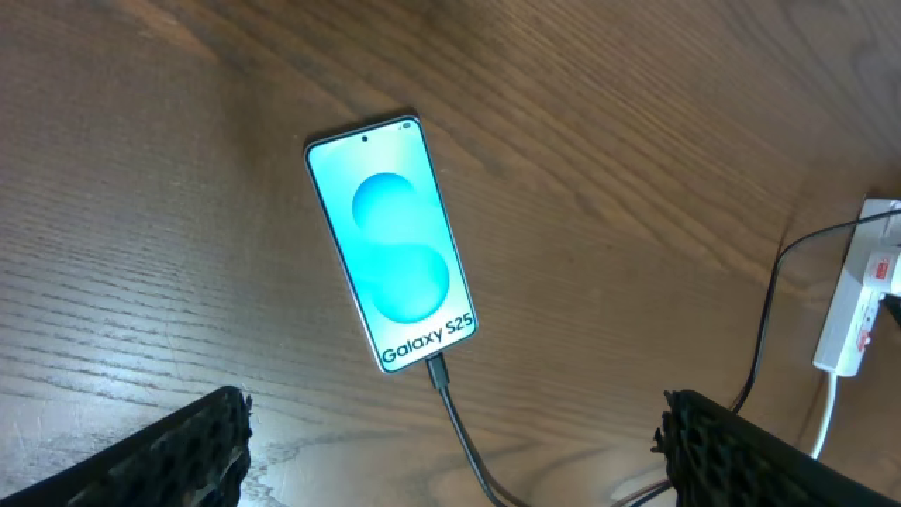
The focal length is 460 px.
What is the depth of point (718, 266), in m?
0.423
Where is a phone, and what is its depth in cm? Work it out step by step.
Position in the image: (370, 162)
Endpoints: (359, 128), (427, 355)
Span in the image = √((427 - 359)² + (355 - 128)²) = 237 px
Actual span ≈ 14.4 cm
Distance from the camera = focal length · actual span / span in the image = 460 · 14.4 / 237 = 27.9 cm
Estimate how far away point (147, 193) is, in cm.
22.1
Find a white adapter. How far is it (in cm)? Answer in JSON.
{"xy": [870, 273], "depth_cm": 49.4}
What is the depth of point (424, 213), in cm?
27.6
